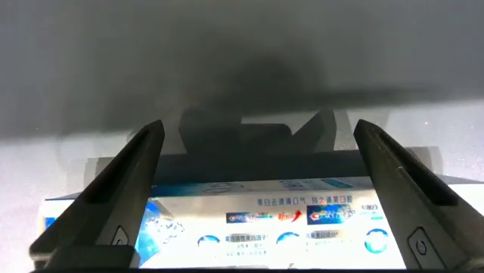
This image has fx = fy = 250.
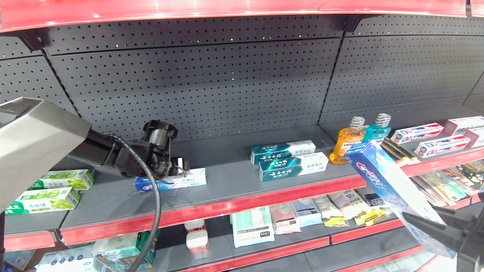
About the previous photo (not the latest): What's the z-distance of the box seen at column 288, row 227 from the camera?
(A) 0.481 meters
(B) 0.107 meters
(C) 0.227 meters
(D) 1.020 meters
B
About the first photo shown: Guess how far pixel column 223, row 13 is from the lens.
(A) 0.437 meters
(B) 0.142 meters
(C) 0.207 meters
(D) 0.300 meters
B
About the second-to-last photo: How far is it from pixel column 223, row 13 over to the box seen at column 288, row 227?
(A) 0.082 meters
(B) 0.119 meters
B
